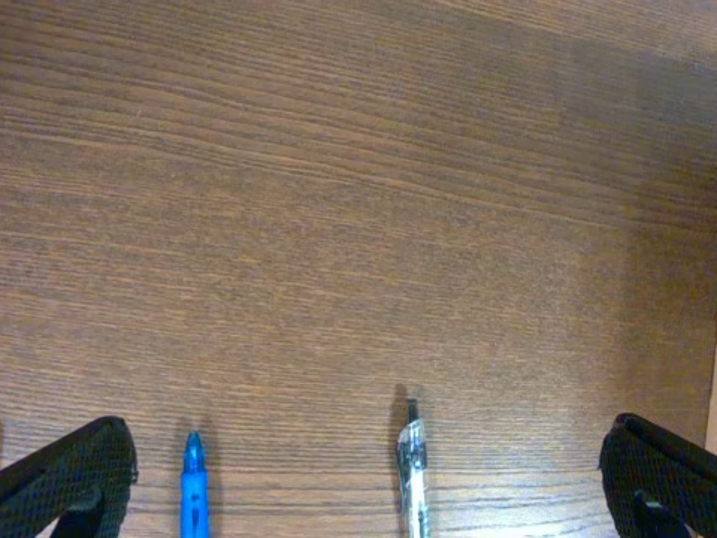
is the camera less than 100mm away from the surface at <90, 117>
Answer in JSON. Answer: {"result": false}
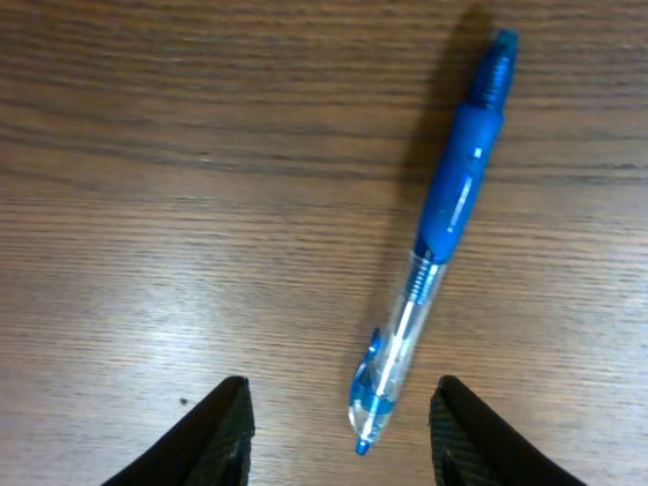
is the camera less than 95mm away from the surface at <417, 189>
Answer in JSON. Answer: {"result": false}
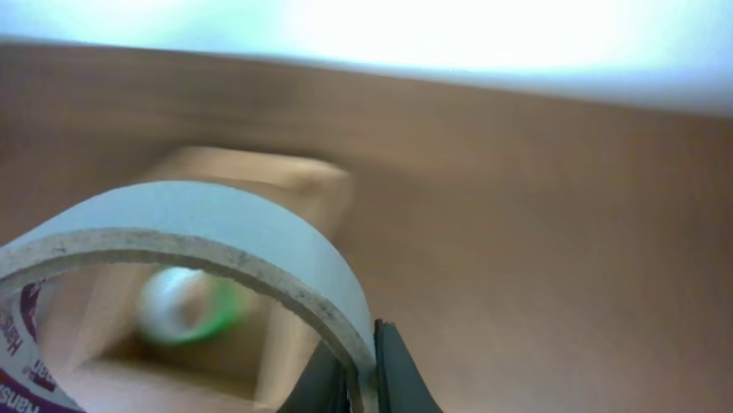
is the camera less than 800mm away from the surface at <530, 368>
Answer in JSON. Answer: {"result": true}
